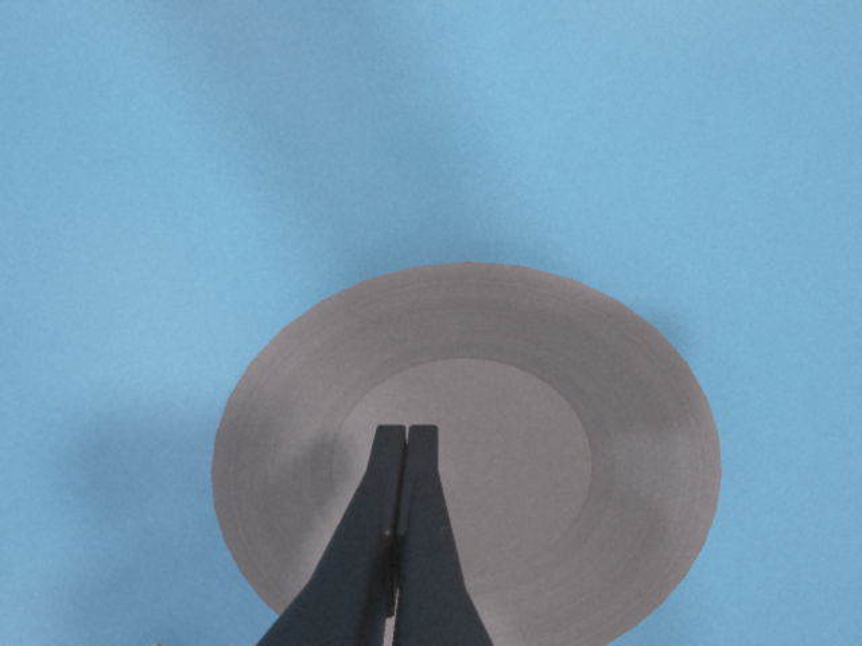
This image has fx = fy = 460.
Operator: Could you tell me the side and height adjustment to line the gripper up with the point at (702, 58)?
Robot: Needs 83 millimetres to the right and 98 millimetres up to point at the point at (702, 58).
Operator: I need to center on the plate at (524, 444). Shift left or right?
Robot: Right, I think.
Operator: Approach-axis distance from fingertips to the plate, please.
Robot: Looks like 55 millimetres.
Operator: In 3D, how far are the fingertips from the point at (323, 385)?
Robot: About 57 millimetres from the point at (323, 385).
